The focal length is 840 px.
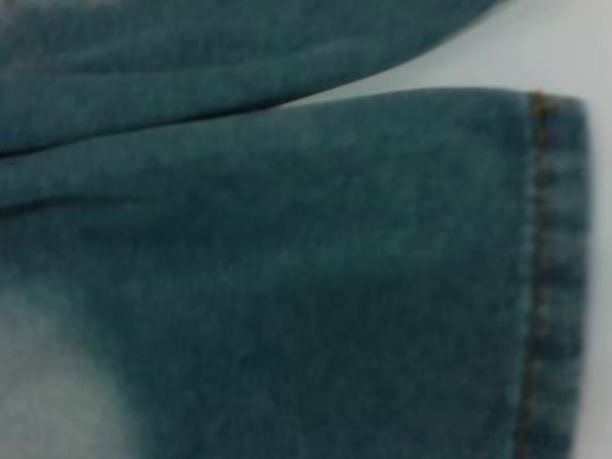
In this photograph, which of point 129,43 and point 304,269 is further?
point 129,43

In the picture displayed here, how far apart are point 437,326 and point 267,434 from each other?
0.186ft

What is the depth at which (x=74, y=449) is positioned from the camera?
25.6 cm

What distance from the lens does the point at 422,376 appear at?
226mm

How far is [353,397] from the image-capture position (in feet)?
0.758

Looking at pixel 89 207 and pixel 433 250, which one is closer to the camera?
pixel 433 250

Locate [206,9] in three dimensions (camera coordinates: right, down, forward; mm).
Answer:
(-35, -77, 296)

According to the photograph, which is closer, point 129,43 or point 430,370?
point 430,370

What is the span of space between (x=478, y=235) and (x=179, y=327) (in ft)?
0.309

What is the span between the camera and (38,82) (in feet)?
0.915

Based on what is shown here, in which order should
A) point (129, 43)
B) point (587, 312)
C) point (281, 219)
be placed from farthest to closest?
1. point (129, 43)
2. point (281, 219)
3. point (587, 312)

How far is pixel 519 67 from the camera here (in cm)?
24.8

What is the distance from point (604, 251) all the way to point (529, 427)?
0.166ft

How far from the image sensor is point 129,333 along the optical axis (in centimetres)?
26.2

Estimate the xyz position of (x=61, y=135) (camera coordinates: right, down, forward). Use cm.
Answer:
(-7.9, -3.1, 27.7)

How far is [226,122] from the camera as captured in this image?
10.49 inches

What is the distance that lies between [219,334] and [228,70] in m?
0.088

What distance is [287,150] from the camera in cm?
25.9

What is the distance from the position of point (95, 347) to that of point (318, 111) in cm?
10.1

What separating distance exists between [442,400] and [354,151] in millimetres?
78

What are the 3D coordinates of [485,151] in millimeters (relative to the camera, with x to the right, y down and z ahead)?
(51, -22, 239)

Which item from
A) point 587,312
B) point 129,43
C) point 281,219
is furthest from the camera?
point 129,43

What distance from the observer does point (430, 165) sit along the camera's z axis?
0.244 metres
